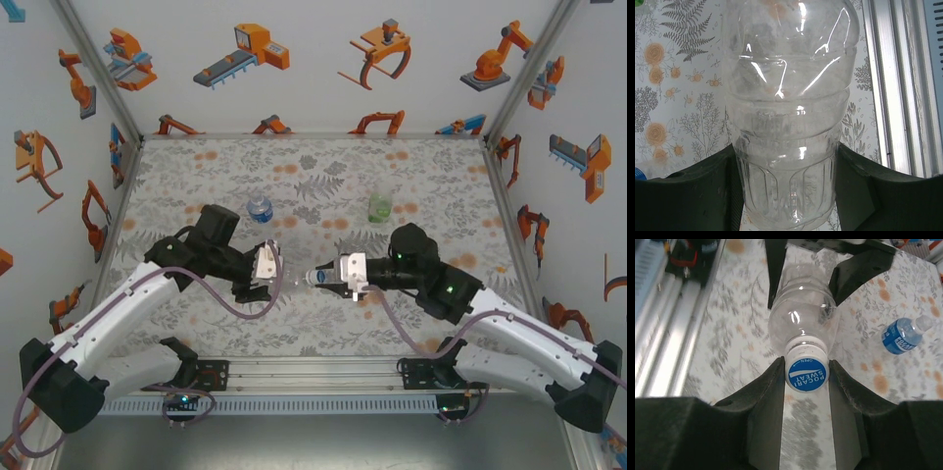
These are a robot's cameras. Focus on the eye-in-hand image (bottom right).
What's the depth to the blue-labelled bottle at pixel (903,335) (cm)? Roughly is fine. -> 40 centimetres.
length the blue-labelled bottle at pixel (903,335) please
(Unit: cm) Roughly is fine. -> 9 centimetres.
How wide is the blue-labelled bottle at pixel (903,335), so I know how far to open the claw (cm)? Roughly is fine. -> 6 centimetres.
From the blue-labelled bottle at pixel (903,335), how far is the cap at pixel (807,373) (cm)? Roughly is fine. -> 33 centimetres.
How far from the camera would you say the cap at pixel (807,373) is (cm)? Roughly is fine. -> 11 centimetres.
